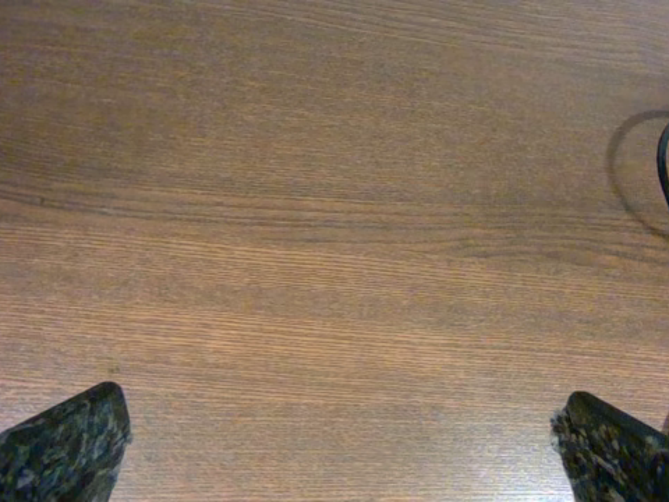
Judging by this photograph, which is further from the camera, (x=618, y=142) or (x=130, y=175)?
(x=618, y=142)

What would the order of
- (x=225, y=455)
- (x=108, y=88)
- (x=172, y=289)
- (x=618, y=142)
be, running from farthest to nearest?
(x=618, y=142)
(x=108, y=88)
(x=172, y=289)
(x=225, y=455)

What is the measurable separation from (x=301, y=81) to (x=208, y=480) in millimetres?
273

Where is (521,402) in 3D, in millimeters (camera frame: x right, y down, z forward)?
(123, 99, 291)

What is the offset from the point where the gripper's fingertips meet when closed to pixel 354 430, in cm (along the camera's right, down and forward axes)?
(1.0, 7.7, 18.5)

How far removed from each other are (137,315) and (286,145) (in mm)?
149

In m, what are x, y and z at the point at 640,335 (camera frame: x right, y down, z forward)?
(0.216, 0.060, 0.308)

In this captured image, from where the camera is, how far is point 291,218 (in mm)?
309

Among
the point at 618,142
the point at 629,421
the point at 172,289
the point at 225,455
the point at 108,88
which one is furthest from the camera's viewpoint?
the point at 618,142

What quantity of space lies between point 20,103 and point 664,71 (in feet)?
1.62

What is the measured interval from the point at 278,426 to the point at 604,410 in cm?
22.7

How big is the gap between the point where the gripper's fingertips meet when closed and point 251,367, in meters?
0.20

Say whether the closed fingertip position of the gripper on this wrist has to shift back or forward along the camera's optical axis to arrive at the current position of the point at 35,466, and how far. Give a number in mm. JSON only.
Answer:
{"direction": "back", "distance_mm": 27}

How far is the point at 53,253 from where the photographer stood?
0.29m

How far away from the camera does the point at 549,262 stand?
31.6 centimetres

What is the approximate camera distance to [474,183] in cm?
32.6

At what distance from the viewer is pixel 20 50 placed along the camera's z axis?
1.060ft

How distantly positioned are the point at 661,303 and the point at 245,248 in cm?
29.8

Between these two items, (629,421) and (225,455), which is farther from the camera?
(225,455)

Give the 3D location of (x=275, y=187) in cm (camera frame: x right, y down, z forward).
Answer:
(-4.0, -4.4, 31.4)

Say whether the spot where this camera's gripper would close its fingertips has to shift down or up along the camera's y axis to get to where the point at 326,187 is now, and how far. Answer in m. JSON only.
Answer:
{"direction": "up", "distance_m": 0.078}

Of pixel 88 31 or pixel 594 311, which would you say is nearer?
pixel 594 311

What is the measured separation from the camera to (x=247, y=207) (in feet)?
1.01

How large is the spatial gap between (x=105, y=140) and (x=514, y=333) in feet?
1.01

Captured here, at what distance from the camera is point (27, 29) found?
0.33m

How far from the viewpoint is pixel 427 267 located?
1.011ft

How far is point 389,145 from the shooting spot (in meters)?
0.33
